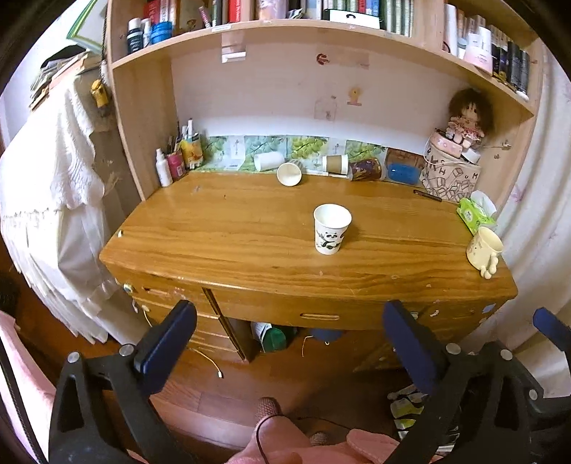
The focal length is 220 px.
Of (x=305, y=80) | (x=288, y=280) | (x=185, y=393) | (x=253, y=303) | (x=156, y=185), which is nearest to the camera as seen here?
(x=288, y=280)

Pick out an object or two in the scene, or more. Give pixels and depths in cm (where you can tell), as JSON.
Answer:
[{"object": "wooden desk", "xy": [228, 232], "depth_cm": 51.2}, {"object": "green tissue pack", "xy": [474, 214], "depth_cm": 50.0}, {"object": "cream mug", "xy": [484, 249]}]

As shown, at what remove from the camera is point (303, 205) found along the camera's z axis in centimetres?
59.5

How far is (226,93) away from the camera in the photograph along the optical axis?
2.137ft

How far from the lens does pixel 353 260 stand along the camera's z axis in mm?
449

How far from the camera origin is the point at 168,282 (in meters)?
0.431

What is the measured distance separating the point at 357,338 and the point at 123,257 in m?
1.078

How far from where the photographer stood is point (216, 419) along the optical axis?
0.696m

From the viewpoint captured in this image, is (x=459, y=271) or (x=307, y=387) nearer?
(x=459, y=271)

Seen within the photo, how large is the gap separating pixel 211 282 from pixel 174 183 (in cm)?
47.0

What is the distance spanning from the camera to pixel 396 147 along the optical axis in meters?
0.703

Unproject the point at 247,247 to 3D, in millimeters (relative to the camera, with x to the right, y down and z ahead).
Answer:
(-82, 34, 474)

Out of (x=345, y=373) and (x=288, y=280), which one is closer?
(x=288, y=280)

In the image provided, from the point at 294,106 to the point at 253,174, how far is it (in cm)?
27.6

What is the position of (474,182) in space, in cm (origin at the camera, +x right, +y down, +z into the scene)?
(67.5, -18.4, 56.4)

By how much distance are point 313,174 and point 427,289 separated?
50.8cm

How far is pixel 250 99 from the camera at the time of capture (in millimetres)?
663

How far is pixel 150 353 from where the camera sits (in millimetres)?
63
